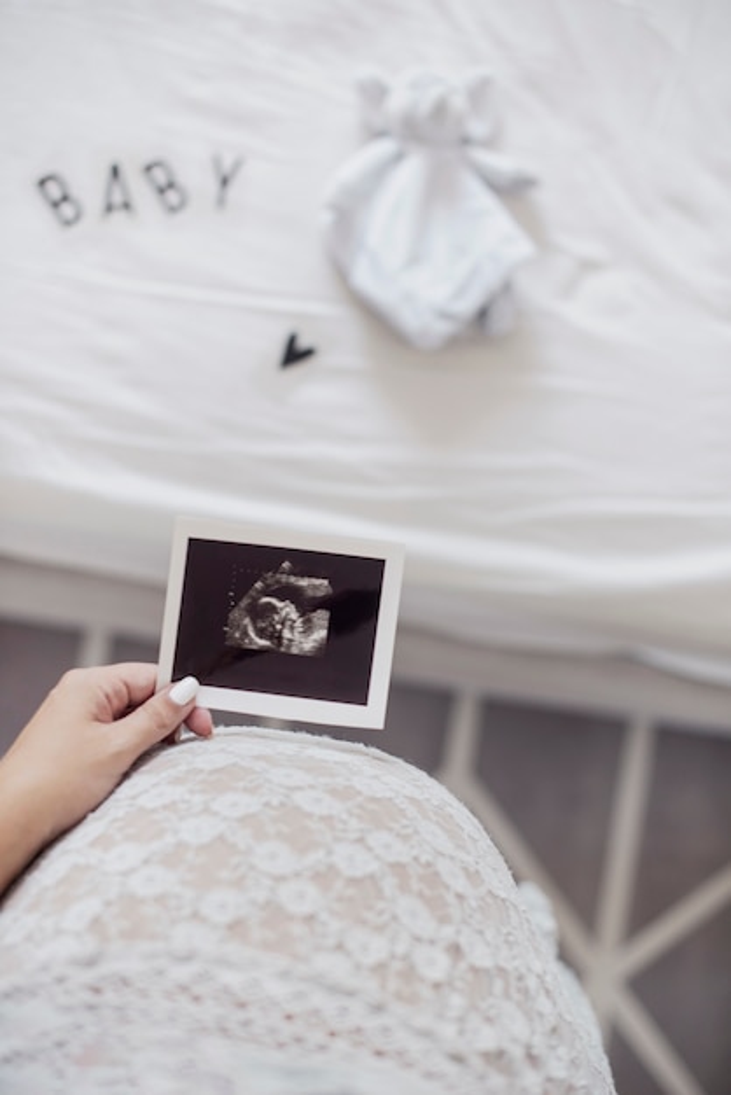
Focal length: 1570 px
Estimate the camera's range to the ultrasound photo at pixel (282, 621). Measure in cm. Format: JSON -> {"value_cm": 78.2}
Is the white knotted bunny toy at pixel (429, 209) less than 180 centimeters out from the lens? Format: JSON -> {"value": true}
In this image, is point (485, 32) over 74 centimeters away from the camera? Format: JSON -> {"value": true}
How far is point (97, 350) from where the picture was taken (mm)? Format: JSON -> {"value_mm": 1184}
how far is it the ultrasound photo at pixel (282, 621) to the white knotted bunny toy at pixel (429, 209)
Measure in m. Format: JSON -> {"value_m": 0.545}
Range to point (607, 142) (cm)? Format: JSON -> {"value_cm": 123.5}
